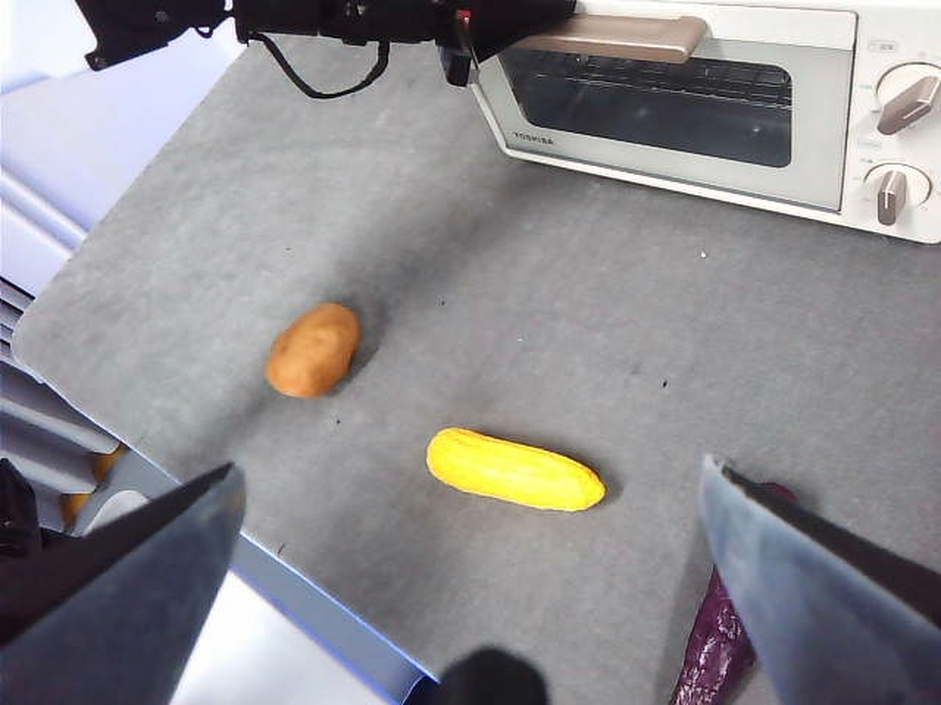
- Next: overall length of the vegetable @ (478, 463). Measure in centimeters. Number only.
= 13.0
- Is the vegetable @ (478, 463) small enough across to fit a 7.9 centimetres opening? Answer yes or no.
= Yes.
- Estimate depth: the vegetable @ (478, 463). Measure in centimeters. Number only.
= 47.0
